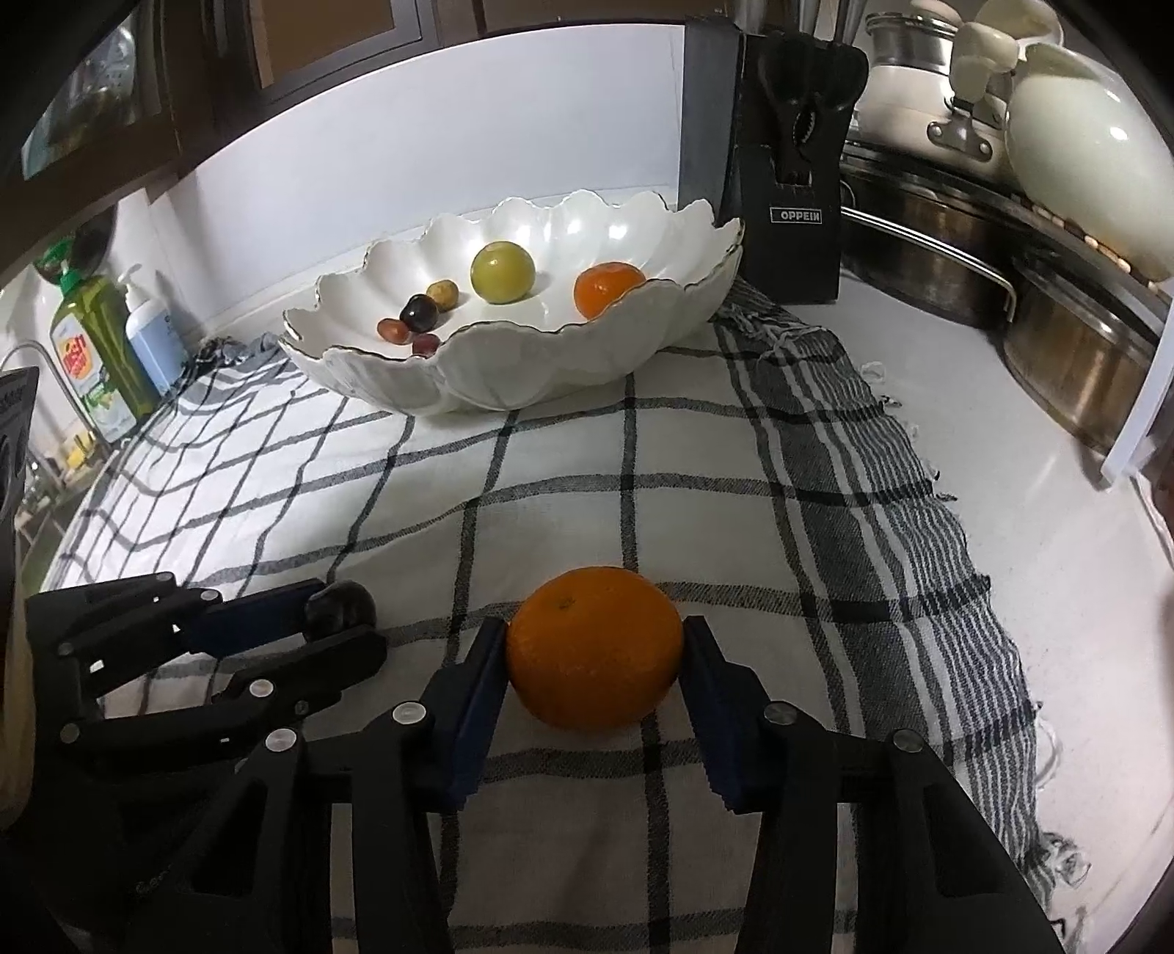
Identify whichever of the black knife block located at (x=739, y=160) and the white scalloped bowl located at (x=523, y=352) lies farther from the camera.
black knife block
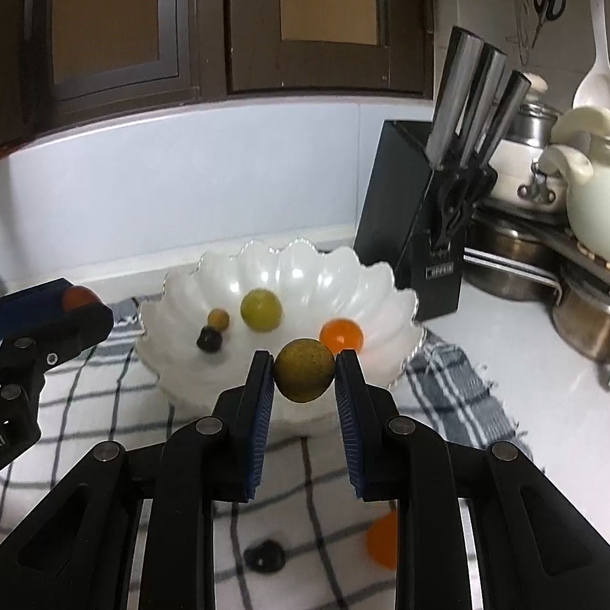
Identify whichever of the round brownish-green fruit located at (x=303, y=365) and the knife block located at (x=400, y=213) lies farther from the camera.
knife block
